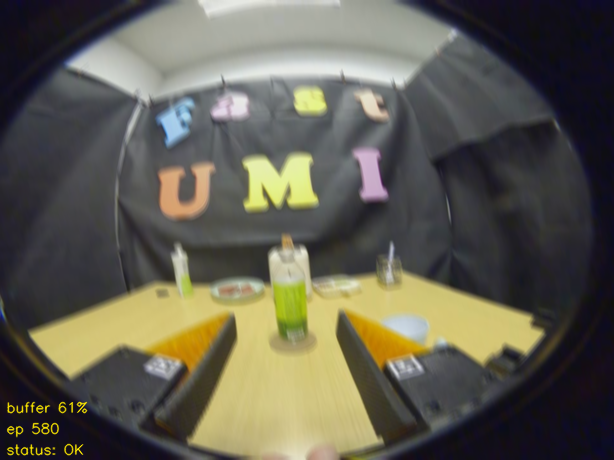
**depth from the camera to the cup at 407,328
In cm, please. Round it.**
About 24 cm.

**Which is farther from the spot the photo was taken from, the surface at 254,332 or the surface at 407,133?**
The surface at 407,133.

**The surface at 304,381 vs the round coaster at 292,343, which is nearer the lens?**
The surface at 304,381.

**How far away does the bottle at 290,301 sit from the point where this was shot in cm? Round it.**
About 34 cm.

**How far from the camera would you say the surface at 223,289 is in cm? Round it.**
About 68 cm.

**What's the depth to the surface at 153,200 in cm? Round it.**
About 82 cm.

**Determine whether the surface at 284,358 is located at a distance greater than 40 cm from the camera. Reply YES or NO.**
NO.

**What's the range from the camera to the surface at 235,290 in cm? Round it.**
About 70 cm.

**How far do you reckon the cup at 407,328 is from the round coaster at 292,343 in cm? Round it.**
About 21 cm.

